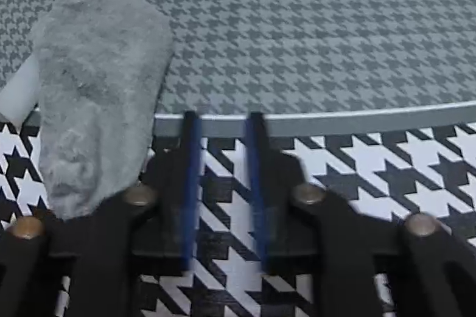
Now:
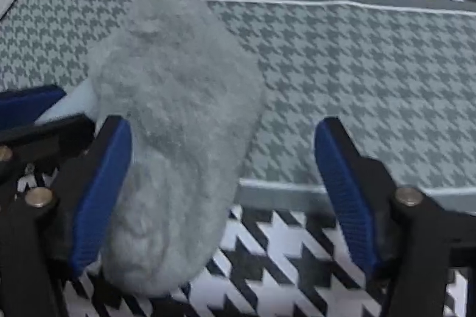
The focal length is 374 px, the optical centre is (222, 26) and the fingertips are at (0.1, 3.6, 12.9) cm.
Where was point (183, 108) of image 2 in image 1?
[106, 58]
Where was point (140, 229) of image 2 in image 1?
[72, 154]
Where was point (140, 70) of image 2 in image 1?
[71, 34]
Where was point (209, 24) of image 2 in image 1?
out of view
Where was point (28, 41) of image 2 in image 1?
out of view
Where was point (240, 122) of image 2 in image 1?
[152, 65]
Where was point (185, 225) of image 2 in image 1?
[114, 157]
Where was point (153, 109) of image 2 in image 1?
[83, 63]
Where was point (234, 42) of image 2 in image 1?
[148, 6]
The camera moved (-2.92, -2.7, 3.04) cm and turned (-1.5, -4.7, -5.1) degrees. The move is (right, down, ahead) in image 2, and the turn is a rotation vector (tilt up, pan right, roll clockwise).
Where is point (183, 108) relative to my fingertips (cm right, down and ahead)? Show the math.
Same point in image 1: (106, 58)
Lens distortion: small
Without the rotation = (106, 58) rotated by (1.5, 4.7, 5.1) degrees = (137, 39)
Disparity in y = 39 - 108 = -69 px
Pixels from centre = 39 - 26 = 13 px
Depth = (focal length * move down - pixels from centre * move ahead) / disparity = (374 * (-2.7) - 13 * 3.04) / (-69) = (-1009.8 - 39.52) / (-69) = -1049.32 / (-69) = 15.2 cm
Right of the camera = (x - centre x) * depth / focal length = (183 - 222) * 15.2 / 374 = -1.6 cm
Down from the camera = (y - centre y) * depth / focal length = (108 - 26) * 15.2 / 374 = 3.3 cm
Offset = (right, down, depth) - fingertips = (-1.6, 3.3, 15.2) - (0.1, 3.6, 12.9) = (-1.7, -0.3, 2.3) cm
Would the fingertips close on that exact spot? no
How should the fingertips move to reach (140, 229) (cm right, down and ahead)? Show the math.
Same point in image 1: (72, 154)
Lens distortion: too large to triangulate
Estimated depth: about 11.0 cm
Right of the camera: about -2.7 cm
Down from the camera: about 6.8 cm
Offset = (right, down, depth) - fingertips = (-2.7, 6.8, 11.0) - (0.1, 3.6, 12.9) = (-2.8, 3.2, -1.9) cm
Would the fingertips close on that exact spot? no
